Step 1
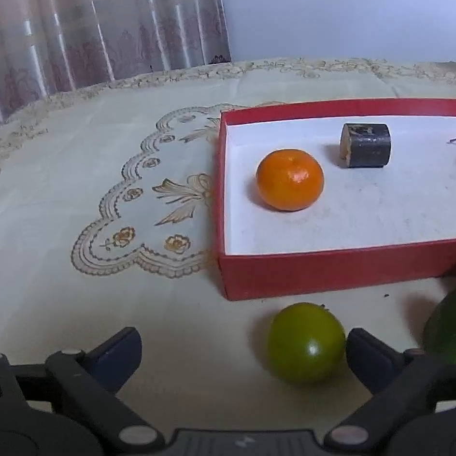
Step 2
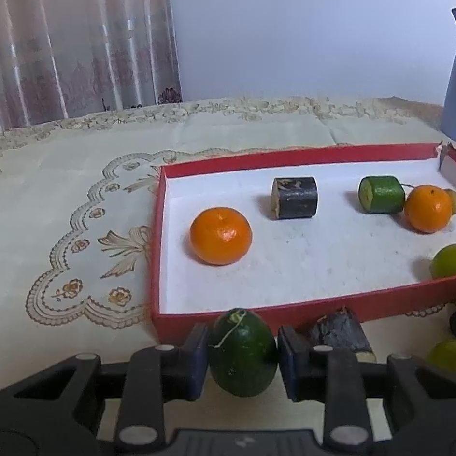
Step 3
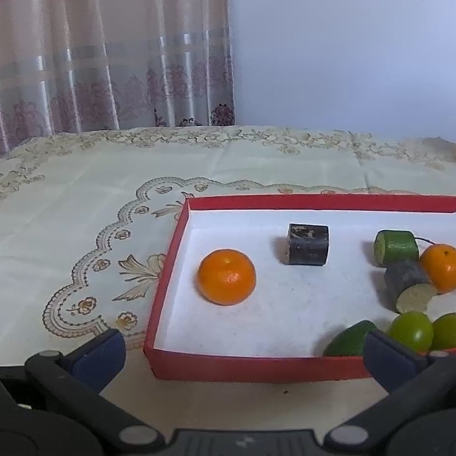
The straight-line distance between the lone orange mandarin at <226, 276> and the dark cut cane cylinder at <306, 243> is 0.074 meters.
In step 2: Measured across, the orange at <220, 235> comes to 0.045 meters.
